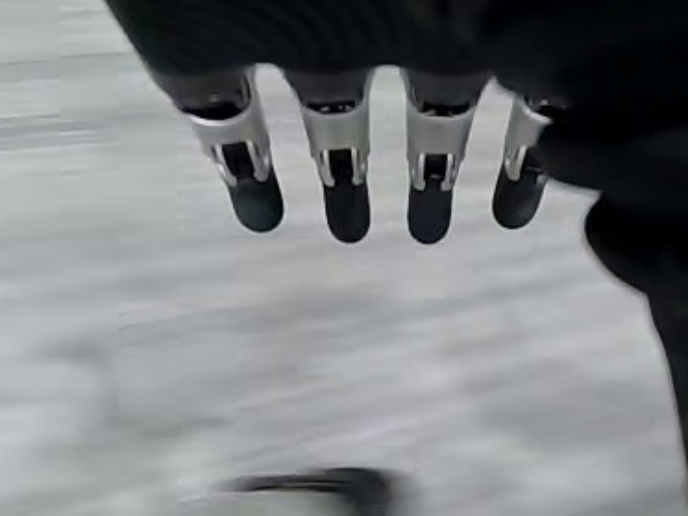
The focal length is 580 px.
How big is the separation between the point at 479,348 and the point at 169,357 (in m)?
0.33

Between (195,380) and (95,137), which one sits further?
(95,137)

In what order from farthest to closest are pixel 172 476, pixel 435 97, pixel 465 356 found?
1. pixel 465 356
2. pixel 172 476
3. pixel 435 97

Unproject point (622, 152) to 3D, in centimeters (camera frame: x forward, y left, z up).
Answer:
(5.3, -2.6, 1.0)

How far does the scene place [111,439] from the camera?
567 mm

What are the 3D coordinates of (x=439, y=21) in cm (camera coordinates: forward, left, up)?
(6.7, -1.1, 2.5)

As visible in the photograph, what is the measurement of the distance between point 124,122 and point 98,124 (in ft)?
0.08

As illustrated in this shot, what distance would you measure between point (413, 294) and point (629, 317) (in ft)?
0.90

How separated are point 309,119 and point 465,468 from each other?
1.673 feet

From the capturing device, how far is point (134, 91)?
26.72 inches

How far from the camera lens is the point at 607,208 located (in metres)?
0.06

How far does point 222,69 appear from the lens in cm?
10.0

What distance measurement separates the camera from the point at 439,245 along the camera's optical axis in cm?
66.4

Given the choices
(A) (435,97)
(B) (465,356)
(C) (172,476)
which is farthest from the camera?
(B) (465,356)

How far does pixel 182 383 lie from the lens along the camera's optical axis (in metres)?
0.59

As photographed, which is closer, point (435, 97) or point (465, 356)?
point (435, 97)

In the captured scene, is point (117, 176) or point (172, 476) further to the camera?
point (117, 176)

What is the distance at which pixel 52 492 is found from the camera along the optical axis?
548 mm

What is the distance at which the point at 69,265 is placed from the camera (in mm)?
616

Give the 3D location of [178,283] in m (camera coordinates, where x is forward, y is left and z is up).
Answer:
(0.619, 0.165, -0.029)

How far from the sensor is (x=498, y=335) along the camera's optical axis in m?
0.64

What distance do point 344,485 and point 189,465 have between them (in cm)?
15.3

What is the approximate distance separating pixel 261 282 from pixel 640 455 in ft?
1.57
